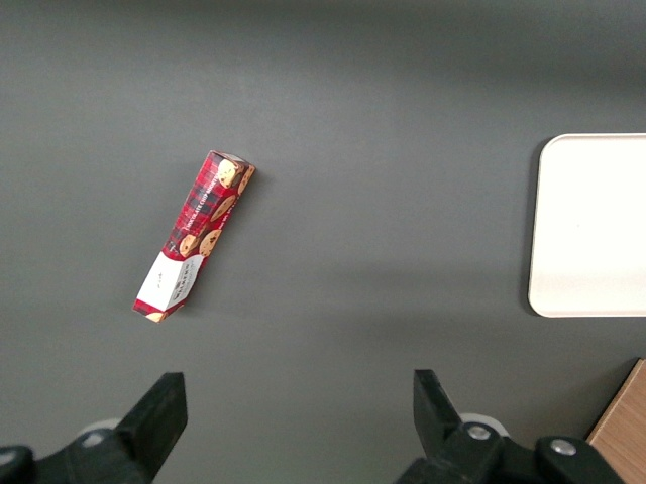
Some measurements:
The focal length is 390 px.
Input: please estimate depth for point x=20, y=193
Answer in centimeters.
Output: 51.9 cm.
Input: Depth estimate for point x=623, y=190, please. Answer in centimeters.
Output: 53.7 cm.
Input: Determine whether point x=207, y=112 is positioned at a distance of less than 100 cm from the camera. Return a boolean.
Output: True
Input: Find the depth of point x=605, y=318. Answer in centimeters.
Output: 57.2 cm.
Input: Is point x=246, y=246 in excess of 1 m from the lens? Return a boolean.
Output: False
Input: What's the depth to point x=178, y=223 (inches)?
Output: 18.1 in.
